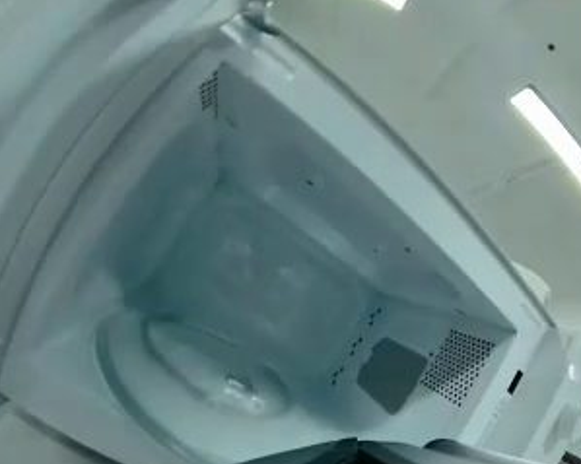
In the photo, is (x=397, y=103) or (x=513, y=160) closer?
(x=513, y=160)

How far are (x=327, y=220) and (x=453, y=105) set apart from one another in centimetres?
337.7

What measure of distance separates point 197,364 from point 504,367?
26.9 cm

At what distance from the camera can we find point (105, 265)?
23.0 centimetres

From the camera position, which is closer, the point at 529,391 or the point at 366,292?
the point at 529,391

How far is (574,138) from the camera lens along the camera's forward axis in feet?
4.97

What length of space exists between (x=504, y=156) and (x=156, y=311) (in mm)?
3708

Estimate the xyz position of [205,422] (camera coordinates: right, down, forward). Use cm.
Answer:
(-6.3, 12.3, 17.1)

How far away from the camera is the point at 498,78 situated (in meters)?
2.26

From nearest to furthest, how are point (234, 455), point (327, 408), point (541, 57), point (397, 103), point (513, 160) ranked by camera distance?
point (234, 455) < point (327, 408) < point (541, 57) < point (513, 160) < point (397, 103)

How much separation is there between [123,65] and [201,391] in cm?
21.1

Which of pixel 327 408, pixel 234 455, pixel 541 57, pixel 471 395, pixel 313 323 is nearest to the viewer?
pixel 234 455

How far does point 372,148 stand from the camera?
16.1cm

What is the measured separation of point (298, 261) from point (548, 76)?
116.45 inches

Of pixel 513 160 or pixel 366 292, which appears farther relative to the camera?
pixel 513 160

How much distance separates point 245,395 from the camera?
246 mm

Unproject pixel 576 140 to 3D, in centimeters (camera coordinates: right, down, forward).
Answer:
(197.9, -78.9, 151.1)

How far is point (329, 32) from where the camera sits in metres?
3.28

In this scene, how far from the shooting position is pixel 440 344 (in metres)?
0.25

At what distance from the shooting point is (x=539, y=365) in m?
0.18

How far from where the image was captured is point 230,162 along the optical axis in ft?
1.02

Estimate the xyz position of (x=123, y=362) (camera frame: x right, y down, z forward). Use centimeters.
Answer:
(-11.7, 8.2, 18.0)

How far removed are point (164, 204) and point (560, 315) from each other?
378.1 cm
